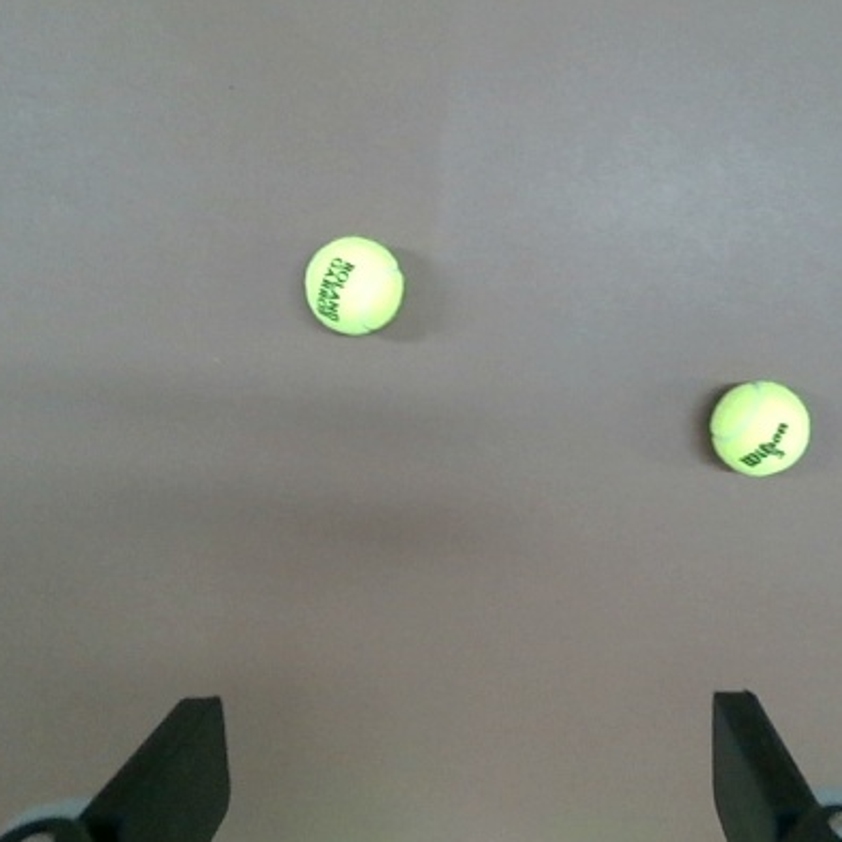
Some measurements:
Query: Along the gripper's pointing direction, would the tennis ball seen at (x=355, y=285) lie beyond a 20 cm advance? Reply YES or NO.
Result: YES
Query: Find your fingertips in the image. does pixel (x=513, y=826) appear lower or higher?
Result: lower
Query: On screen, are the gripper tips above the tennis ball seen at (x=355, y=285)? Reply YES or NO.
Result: NO
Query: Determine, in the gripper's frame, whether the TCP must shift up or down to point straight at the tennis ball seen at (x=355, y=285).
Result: up
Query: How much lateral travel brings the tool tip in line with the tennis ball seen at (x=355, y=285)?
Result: left 10.0 cm
